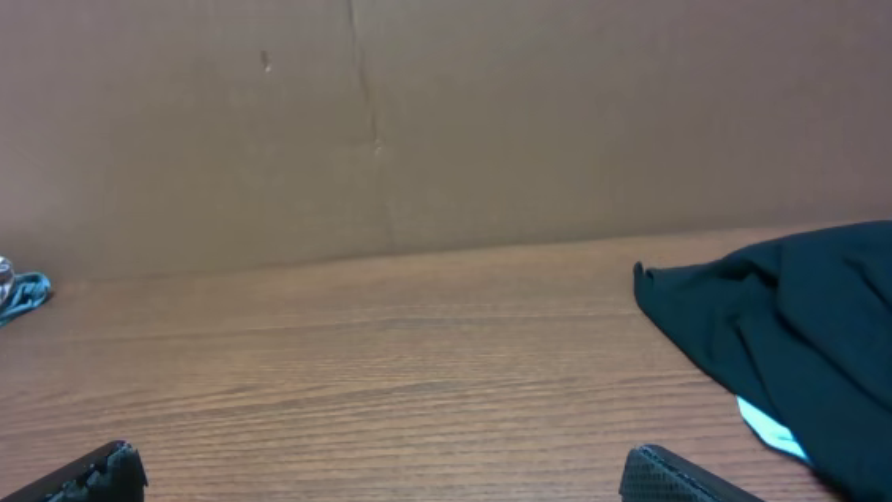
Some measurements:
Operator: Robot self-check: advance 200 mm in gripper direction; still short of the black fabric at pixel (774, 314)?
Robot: yes
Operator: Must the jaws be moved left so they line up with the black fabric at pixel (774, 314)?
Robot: no
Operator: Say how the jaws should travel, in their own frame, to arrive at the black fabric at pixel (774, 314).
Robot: right by 300 mm; down by 113 mm; forward by 276 mm
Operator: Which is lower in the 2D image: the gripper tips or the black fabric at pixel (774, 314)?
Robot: the gripper tips
